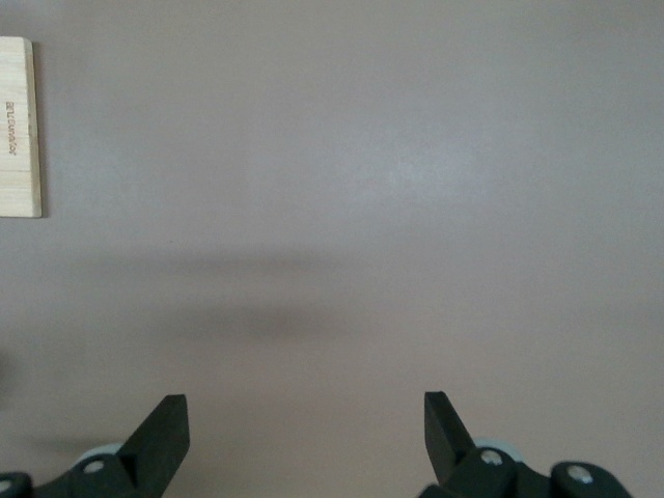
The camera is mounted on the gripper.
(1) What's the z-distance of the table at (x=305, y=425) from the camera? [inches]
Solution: 23.4 inches
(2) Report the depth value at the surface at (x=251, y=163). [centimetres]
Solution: 55.5 centimetres
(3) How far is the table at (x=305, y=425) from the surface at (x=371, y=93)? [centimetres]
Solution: 48.5 centimetres
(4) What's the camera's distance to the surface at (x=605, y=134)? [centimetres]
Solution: 54.1 centimetres
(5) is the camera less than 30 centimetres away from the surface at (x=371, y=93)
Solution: no
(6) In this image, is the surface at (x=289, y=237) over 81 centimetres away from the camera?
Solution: no
